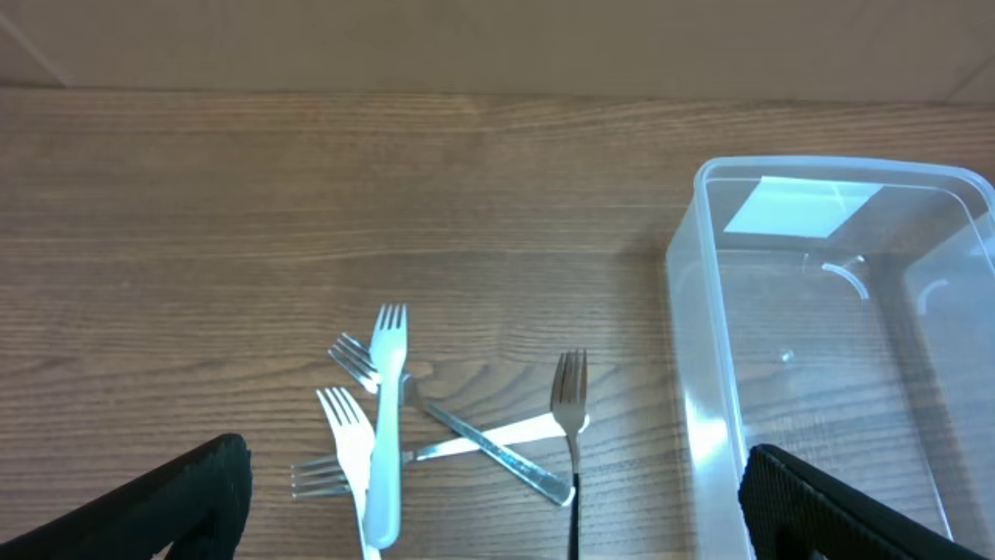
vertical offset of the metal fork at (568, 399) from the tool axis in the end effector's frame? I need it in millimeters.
down by 156 mm
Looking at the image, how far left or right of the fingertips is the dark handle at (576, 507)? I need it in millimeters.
right by 49 mm
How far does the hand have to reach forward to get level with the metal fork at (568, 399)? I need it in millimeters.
209 mm
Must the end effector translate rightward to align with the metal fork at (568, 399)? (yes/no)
yes
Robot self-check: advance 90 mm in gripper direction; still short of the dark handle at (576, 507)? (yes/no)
yes
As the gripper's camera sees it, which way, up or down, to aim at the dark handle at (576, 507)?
down
